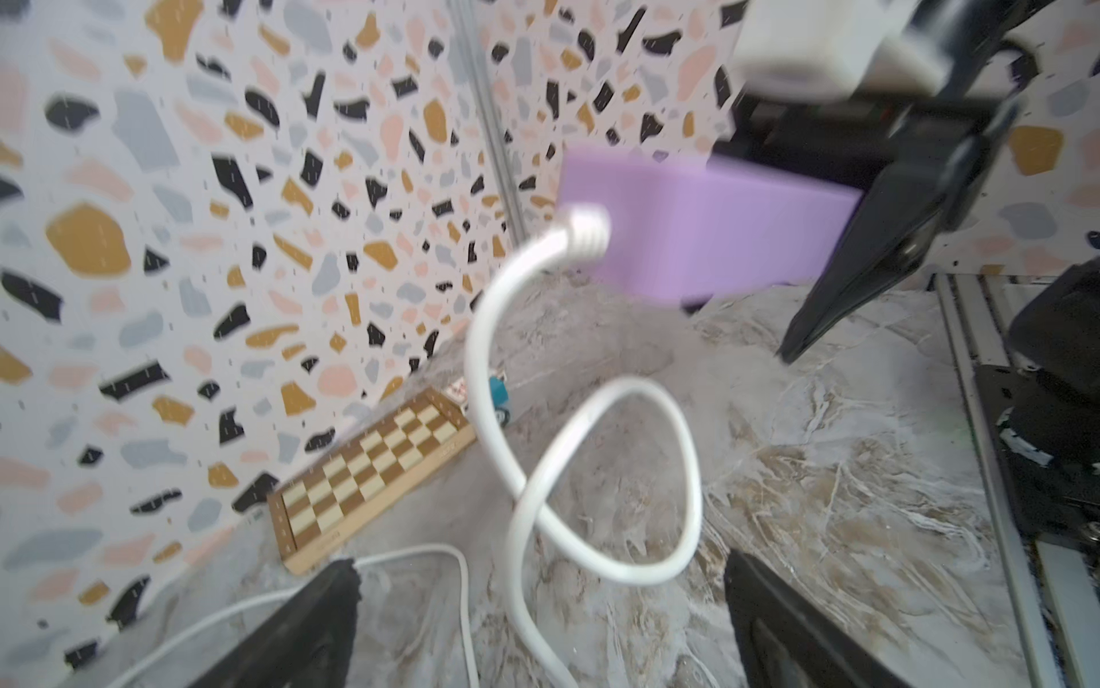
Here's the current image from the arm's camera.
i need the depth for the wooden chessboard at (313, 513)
43.7 cm
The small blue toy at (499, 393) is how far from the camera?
55.4 cm
